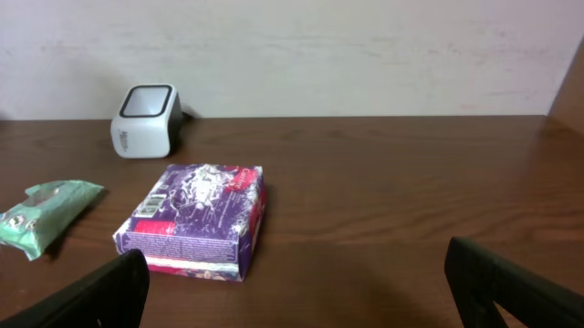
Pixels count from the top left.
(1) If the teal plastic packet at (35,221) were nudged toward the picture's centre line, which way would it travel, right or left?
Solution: Right.
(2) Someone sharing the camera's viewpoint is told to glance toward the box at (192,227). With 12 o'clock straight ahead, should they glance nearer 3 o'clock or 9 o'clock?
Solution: 9 o'clock.
